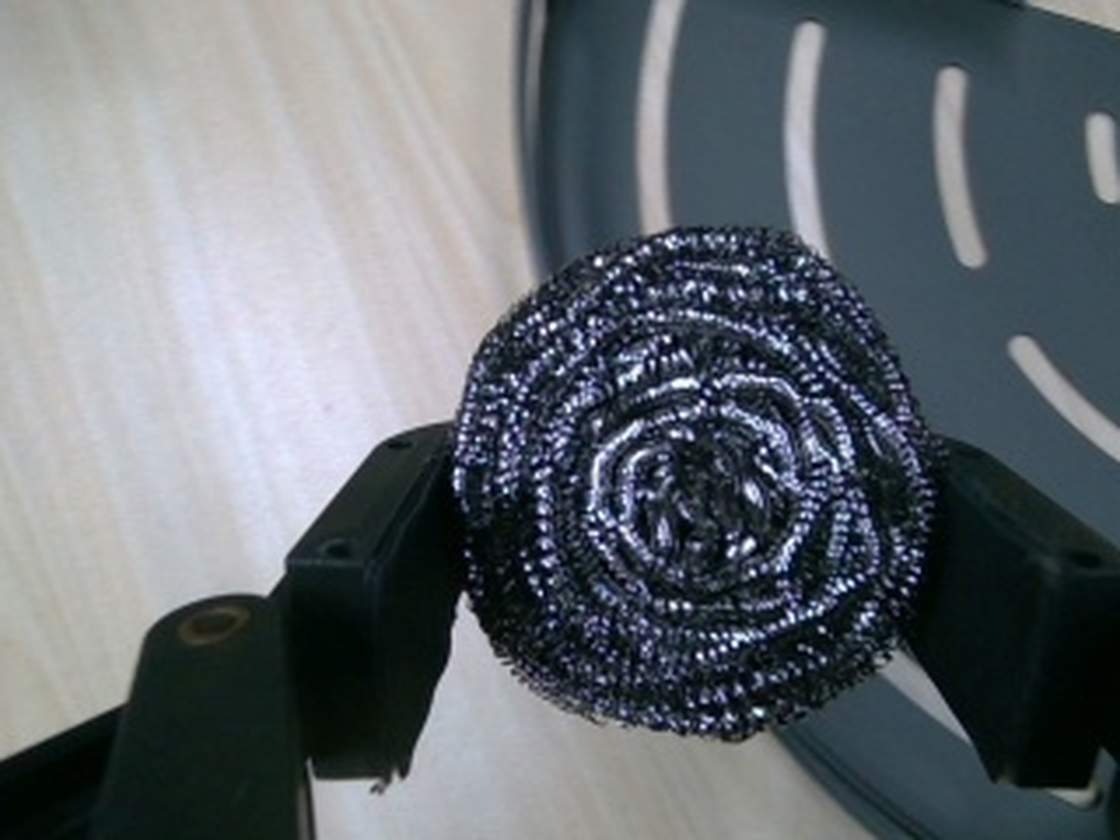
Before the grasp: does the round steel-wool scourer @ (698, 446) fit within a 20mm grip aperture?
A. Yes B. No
B. No
